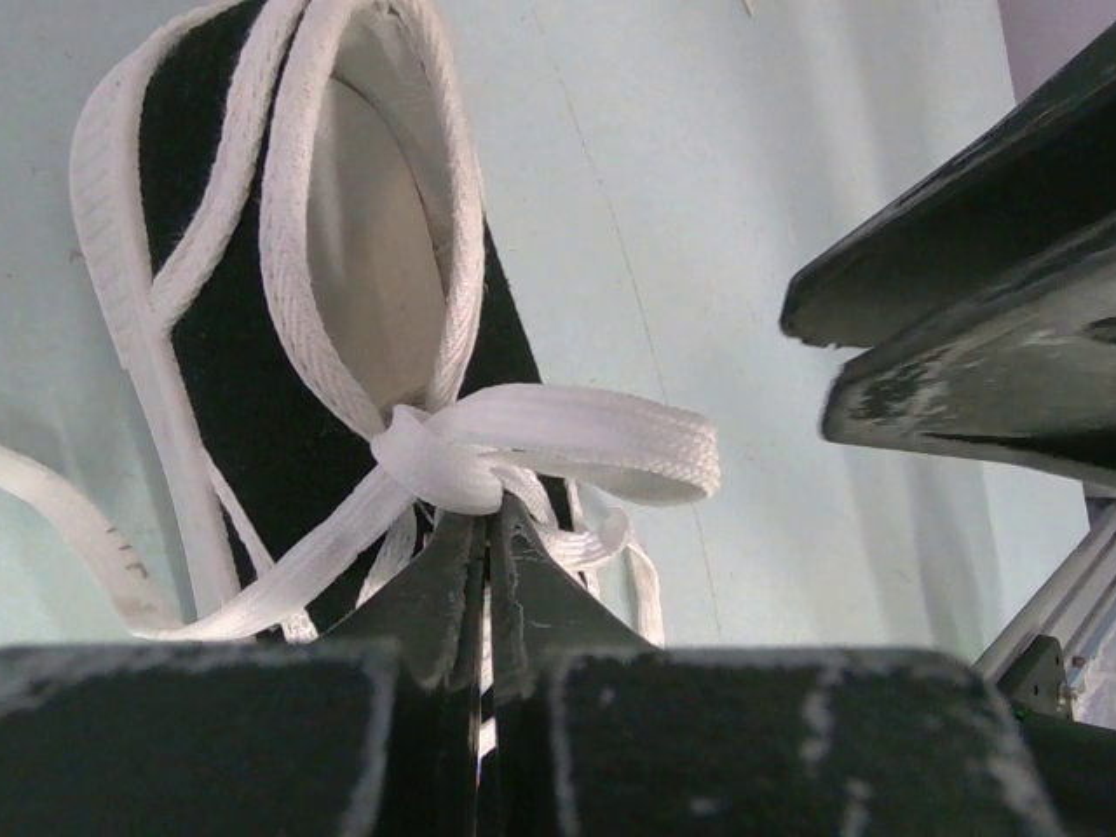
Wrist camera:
Query: What's the grasp width for the small knot located at (442, 471)? Use a full sentence.
Result: The small knot located at (442, 471) measures 11 mm across.
Query: Figure out the length of the small knot located at (442, 471). Use a full sentence.
Result: The real-world length of the small knot located at (442, 471) comes to approximately 22 mm.
Query: distance camera the shoe located at (354, 417)
Use a full sentence.
Result: The camera is separated from the shoe located at (354, 417) by 130 mm.
Query: At what distance from the camera does the small knot located at (442, 471) appear? Use a full sentence.
Result: The distance from the camera to the small knot located at (442, 471) is 117 mm.
